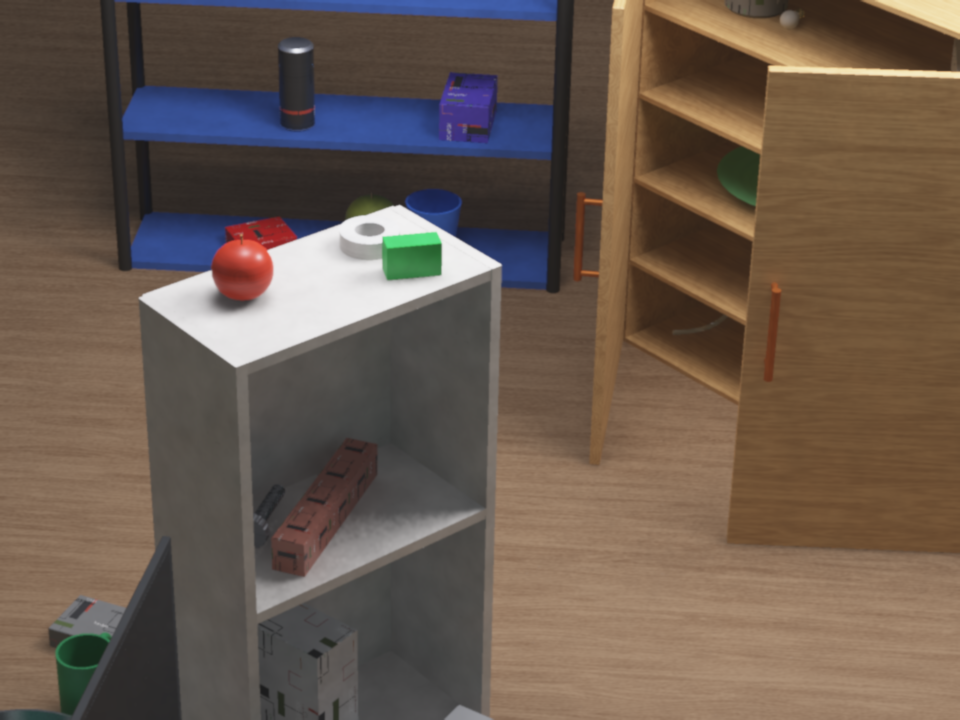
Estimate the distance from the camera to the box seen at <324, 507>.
I'd estimate 2.42m.
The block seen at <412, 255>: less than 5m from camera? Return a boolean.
true
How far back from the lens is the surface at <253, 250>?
Around 2.26m.
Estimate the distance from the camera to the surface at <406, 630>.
The surface at <406, 630> sits about 2.71m away.
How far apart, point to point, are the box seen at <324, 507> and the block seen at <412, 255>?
My estimate is 0.30m.
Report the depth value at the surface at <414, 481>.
I'd say 2.54m.
